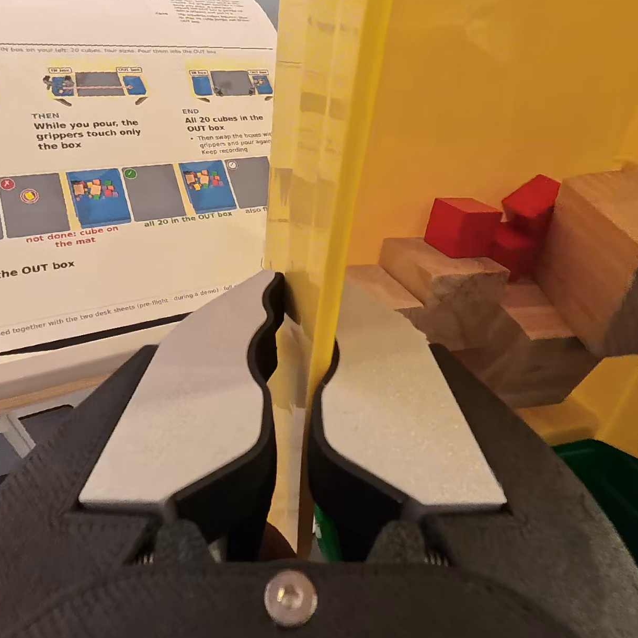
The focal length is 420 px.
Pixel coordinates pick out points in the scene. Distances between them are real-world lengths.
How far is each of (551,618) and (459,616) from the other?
12 mm

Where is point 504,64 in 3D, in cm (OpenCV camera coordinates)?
(7.5, -10.4, 17.3)

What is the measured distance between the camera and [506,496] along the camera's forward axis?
6.7 cm

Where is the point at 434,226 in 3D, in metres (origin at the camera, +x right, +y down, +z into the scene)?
(0.048, -0.040, 0.180)

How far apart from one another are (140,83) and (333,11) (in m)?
0.245

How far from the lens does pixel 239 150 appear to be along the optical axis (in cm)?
27.9

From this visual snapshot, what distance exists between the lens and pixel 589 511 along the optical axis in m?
0.066

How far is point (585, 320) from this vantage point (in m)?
0.169

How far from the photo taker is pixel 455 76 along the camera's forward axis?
0.551ft

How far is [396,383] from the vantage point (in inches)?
3.37

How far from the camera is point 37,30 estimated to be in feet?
0.837

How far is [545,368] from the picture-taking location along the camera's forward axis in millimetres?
182

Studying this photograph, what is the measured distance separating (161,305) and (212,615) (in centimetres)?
20.1

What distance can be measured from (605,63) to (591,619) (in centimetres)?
21.9

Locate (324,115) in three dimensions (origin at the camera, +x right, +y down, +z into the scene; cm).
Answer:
(0.1, -4.1, 8.4)

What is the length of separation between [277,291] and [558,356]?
128mm

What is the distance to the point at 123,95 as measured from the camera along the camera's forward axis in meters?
0.260
